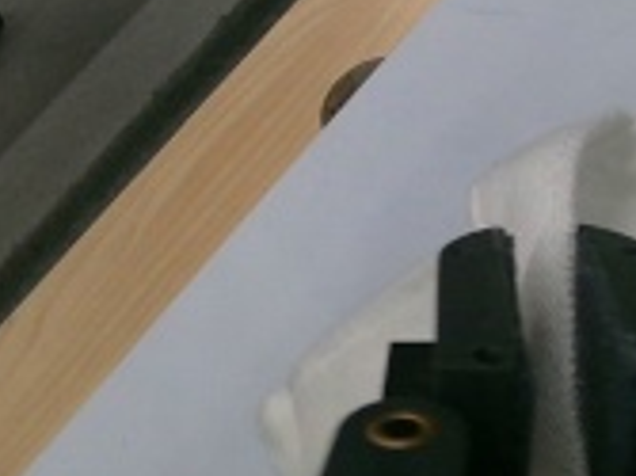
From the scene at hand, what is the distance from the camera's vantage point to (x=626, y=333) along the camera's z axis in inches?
3.10

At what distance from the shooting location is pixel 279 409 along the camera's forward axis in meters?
0.29

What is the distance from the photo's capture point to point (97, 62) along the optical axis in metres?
1.53

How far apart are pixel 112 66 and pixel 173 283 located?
120.5 cm

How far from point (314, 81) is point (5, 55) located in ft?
4.67

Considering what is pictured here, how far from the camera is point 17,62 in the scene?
5.376 ft

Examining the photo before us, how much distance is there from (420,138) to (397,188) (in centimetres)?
2.3

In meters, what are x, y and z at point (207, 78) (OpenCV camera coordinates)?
(-0.170, -0.256, 1.379)

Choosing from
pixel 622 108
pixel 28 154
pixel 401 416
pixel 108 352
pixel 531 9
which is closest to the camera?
pixel 401 416

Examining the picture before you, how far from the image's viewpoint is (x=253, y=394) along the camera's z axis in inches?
11.91

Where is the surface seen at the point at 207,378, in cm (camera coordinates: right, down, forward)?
(-3.9, 5.2, 31.6)

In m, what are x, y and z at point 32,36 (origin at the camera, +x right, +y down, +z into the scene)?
(-0.522, -0.376, 1.659)

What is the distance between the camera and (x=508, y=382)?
7.8 centimetres

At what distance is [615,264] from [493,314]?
0.02 meters

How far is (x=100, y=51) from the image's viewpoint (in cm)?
153.9

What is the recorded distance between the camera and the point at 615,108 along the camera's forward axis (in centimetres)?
28.5

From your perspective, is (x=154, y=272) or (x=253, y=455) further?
(x=154, y=272)

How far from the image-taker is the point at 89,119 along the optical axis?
4.795 feet

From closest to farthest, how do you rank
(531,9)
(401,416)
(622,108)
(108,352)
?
(401,416) → (622,108) → (531,9) → (108,352)

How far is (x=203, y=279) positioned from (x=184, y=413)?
54 millimetres

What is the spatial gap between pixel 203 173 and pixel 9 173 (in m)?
1.19

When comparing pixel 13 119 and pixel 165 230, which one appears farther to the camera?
pixel 13 119
